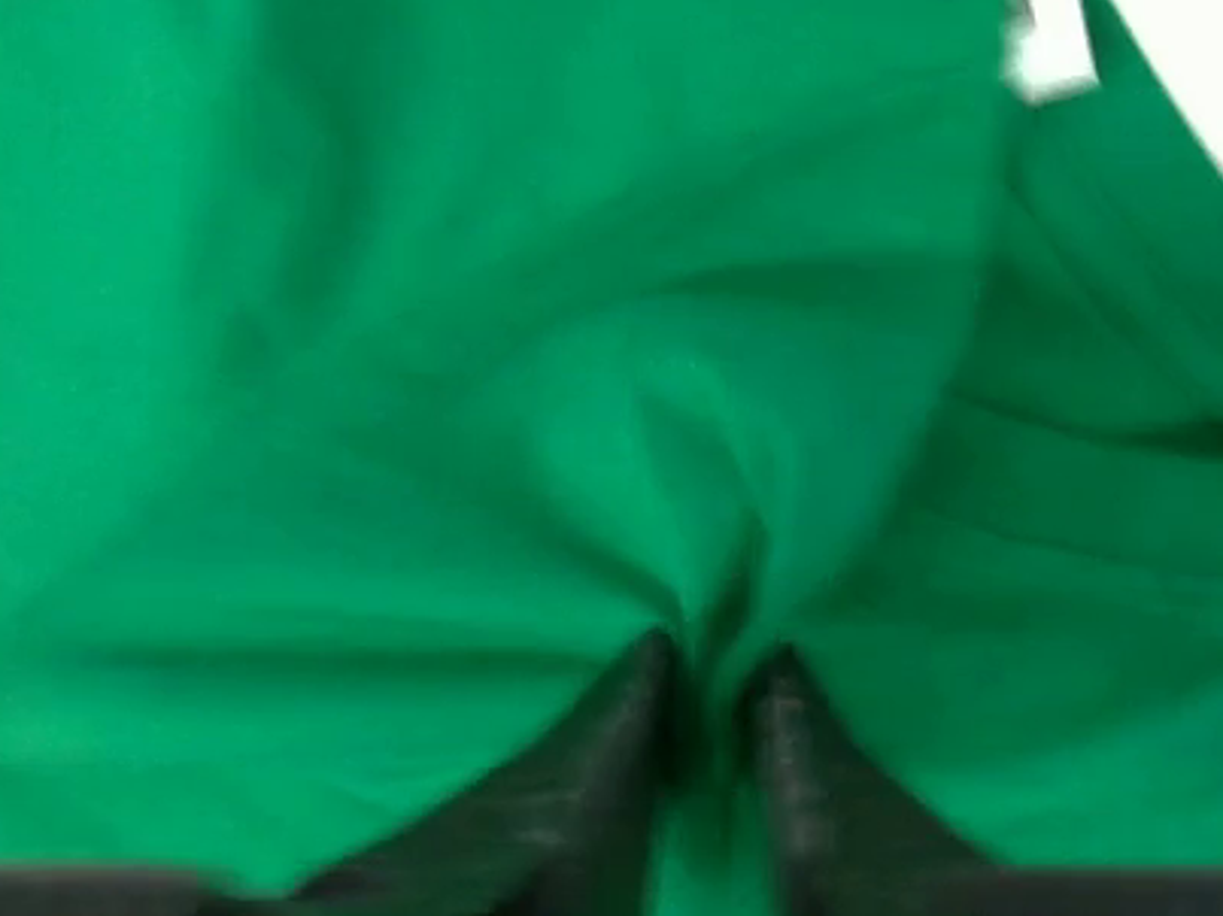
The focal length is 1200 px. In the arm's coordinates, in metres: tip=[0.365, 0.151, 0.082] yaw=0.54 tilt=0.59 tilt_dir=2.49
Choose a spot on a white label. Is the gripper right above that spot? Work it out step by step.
White label: pixel (1048, 10)
Spot straight below the gripper: (796, 541)
Gap right in the picture ≈ 0.033 m
Gap up in the picture ≈ 0.080 m
Picture right, in the arm's axes = (cos(yaw), sin(yaw)) = (cos(0.54), sin(0.54)) = (0.858, 0.514)
Picture up, in the arm's axes = (-sin(yaw), cos(yaw)) = (-0.514, 0.858)
Move = gap right · picture right + gap up · picture up = 0.033 · (0.858, 0.514) + 0.080 · (-0.514, 0.858) = (-0.013, 0.086) m
Target = tip + move = (0.365, 0.151) + (-0.013, 0.086) = (0.352, 0.237) m
Length of the move = √((-0.013)² + 0.086²) = 0.087 m
Lined up (within 0.02 m)? 0.087 ≥ 0.02, so no
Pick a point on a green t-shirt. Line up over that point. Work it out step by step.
Green t-shirt: pixel (368, 253)
Spot straight below the gripper: (796, 541)
Gap right in the picture ≈ -0.085 m
Gap up in the picture ≈ 0.041 m
Picture right, in the arm's axes = (cos(yaw), sin(yaw)) = (cos(0.54), sin(0.54)) = (0.858, 0.514)
Picture up, in the arm's axes = (-sin(yaw), cos(yaw)) = (-0.514, 0.858)
Move = gap right · picture right + gap up · picture up = -0.085 · (0.858, 0.514) + 0.041 · (-0.514, 0.858) = (-0.094, -0.009) m
Target = tip + move = (0.365, 0.151) + (-0.094, -0.009) = (0.271, 0.142) m
Length of the move = √((-0.094)² + (-0.009)²) = 0.094 m
Already lined up (within 0.02 m)? 0.094 ≥ 0.02, so no
